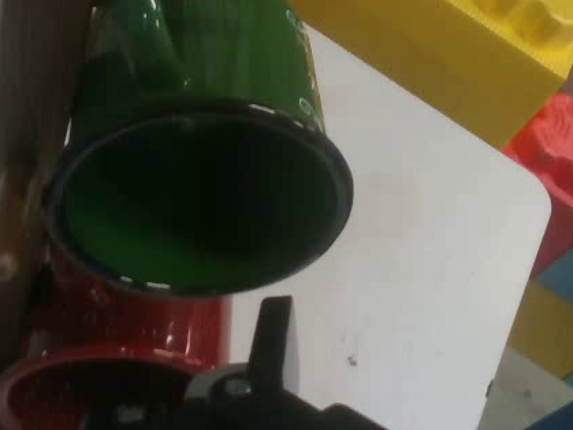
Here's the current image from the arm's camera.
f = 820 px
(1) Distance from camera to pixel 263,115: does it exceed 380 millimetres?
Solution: No.
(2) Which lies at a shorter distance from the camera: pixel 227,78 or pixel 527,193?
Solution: Pixel 227,78.
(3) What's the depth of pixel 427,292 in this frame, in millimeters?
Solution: 533 millimetres.
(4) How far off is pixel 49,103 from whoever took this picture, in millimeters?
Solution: 245 millimetres.
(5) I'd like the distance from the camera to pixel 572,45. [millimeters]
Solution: 882 millimetres.
